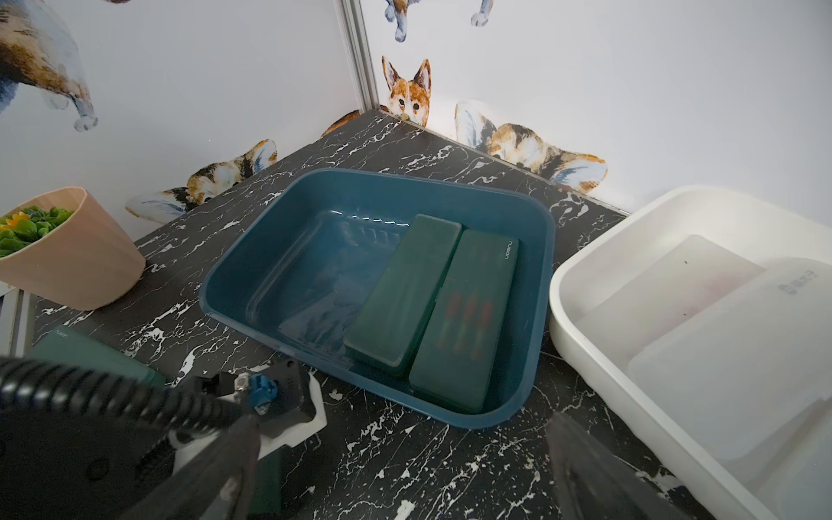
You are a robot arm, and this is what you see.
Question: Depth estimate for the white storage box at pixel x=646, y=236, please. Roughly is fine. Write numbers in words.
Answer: two hundred ninety-seven millimetres

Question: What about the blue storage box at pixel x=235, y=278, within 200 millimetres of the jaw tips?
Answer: no

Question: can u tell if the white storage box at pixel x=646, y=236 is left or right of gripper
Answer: right

